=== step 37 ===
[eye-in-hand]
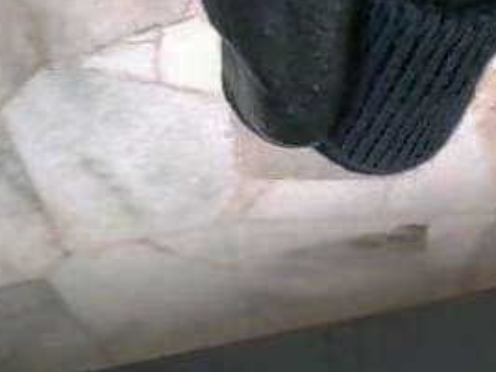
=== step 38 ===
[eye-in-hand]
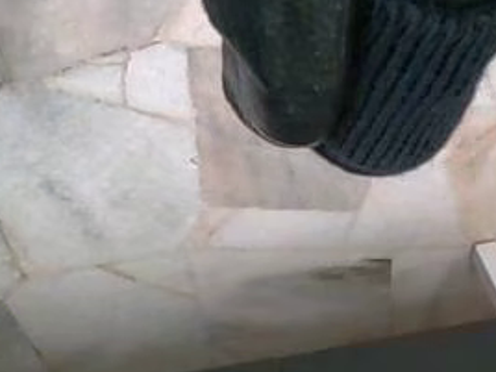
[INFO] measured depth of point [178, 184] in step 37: 83.8cm
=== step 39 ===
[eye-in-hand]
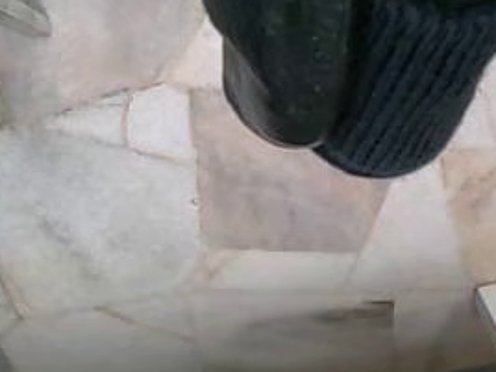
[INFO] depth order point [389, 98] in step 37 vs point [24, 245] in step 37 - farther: Point [24, 245] in step 37
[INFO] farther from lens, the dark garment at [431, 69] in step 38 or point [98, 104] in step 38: Point [98, 104] in step 38
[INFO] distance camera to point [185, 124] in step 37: 79.2cm
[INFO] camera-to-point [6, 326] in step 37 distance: 92.8cm
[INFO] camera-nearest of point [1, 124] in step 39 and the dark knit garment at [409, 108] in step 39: The dark knit garment at [409, 108] in step 39
